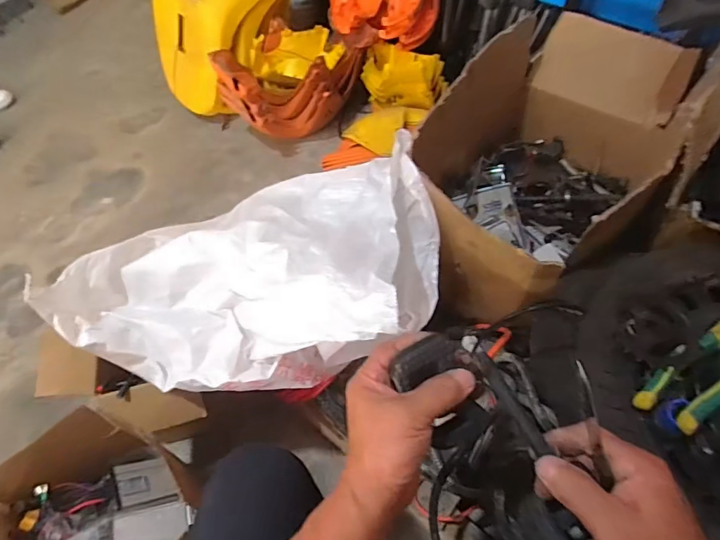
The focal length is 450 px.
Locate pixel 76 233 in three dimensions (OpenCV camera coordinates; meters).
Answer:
(-0.784, -0.102, 1.225)

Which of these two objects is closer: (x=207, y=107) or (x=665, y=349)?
(x=665, y=349)

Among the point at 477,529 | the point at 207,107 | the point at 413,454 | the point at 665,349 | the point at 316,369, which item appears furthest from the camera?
the point at 207,107

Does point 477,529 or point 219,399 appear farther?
point 219,399

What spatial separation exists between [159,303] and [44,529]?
1.030 feet

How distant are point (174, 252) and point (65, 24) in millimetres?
1909

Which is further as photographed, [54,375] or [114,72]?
[114,72]

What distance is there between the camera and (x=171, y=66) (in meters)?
1.38

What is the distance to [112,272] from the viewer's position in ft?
1.97

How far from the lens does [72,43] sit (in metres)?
1.81

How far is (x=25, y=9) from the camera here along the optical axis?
74.59 inches

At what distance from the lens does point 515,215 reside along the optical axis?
808 mm

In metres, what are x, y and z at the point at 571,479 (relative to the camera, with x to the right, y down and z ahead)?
(0.142, 0.142, 0.310)

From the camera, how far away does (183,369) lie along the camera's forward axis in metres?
0.59

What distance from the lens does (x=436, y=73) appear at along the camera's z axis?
1165 millimetres

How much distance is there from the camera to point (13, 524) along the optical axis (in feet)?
1.82

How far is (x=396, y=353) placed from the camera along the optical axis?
1.212 ft

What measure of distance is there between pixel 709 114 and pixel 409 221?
1.331 feet

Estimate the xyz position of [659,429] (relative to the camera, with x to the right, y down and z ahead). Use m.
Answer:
(0.280, 0.149, 0.431)

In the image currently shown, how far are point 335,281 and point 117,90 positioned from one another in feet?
5.09

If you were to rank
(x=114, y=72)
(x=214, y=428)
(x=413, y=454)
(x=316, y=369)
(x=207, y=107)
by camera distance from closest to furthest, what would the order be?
(x=413, y=454)
(x=316, y=369)
(x=214, y=428)
(x=207, y=107)
(x=114, y=72)

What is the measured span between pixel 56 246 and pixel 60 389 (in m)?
0.69

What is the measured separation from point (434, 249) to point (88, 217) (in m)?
1.07
